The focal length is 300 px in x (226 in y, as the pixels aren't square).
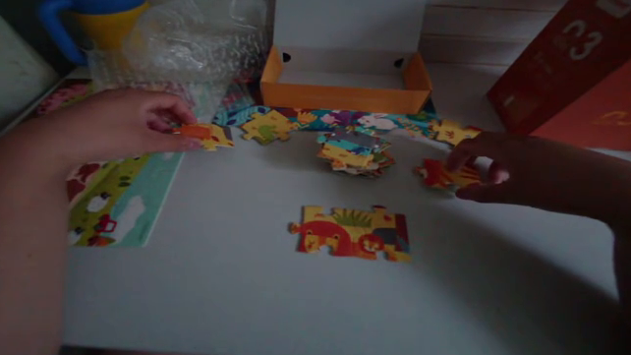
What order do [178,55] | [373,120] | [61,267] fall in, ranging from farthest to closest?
[373,120] → [178,55] → [61,267]

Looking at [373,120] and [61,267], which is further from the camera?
[373,120]

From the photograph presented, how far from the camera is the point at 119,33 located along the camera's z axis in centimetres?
36.7

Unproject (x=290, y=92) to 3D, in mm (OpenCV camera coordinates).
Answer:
(-32, -147, 377)

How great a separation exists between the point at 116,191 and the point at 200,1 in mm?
310

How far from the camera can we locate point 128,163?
356mm

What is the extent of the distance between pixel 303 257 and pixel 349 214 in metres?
0.07

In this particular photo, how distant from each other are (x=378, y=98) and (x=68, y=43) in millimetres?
423

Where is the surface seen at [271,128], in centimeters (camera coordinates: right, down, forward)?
(-5.7, -8.4, 38.9)

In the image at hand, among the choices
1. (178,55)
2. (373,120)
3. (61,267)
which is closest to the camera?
(61,267)

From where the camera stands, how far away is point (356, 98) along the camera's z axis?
1.259ft

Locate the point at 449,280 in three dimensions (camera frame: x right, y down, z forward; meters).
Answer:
(0.116, 0.113, 0.306)

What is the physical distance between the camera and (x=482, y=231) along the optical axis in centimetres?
33.1

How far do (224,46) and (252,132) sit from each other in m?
0.15

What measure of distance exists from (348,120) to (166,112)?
23.2 cm

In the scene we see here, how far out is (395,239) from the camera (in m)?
0.33

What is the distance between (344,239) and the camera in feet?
1.05

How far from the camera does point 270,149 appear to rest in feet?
1.23

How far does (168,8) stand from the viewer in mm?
288

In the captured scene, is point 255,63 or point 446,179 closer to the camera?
point 446,179

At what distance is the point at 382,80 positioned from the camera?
0.46m

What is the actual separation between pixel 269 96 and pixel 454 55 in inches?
13.74
